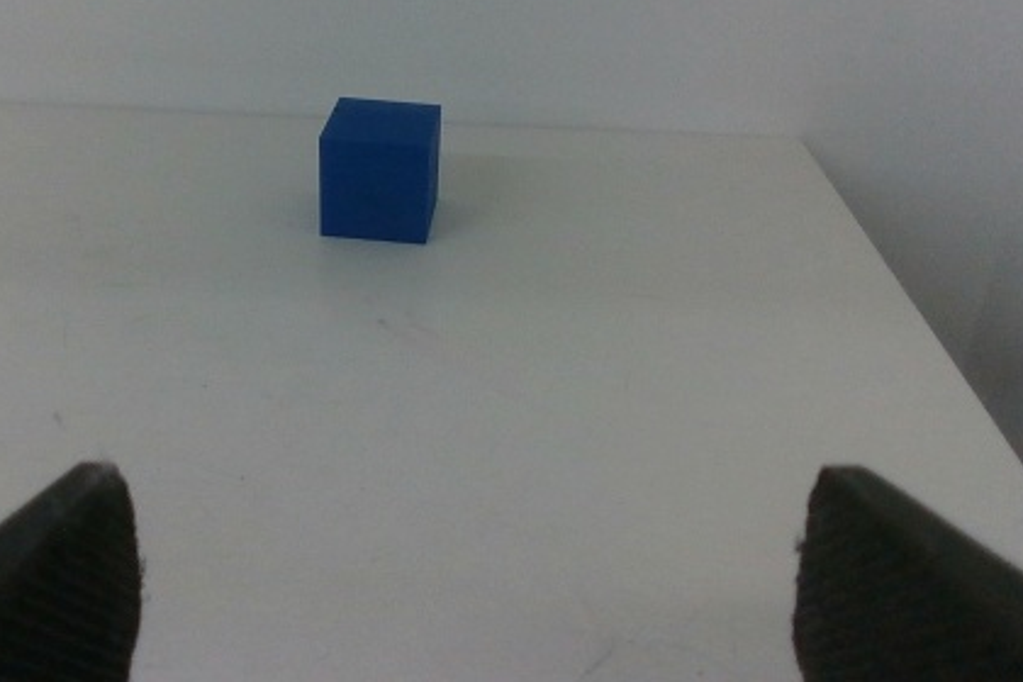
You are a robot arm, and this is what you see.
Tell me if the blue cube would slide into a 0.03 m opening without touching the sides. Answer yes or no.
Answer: No.
